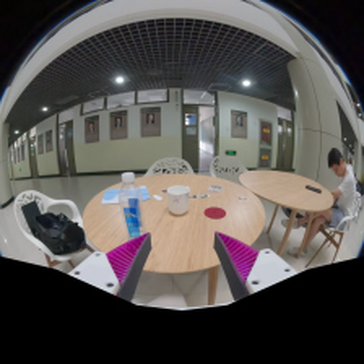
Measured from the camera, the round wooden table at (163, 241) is 40.6 centimeters away.
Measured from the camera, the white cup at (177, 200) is 52.1 centimeters away.
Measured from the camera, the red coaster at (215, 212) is 57.4 centimeters away.
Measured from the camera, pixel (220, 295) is 79.2 centimeters away.
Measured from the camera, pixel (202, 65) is 203.6 centimeters away.
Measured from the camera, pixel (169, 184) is 92.7 centimeters away.
